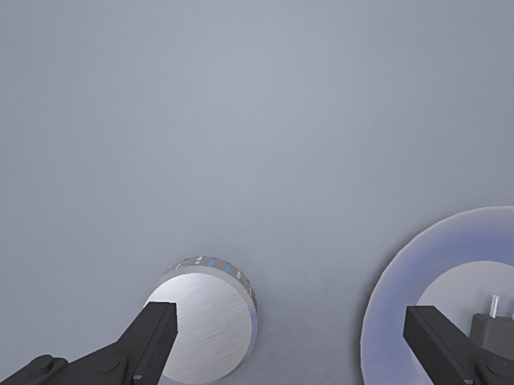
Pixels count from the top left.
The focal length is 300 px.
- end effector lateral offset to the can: left by 1.8 inches
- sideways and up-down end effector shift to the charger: right by 6.8 inches and down by 3.8 inches
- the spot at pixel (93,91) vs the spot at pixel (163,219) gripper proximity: the spot at pixel (163,219)
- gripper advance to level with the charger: 4.5 inches
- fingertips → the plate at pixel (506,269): 9.5 inches
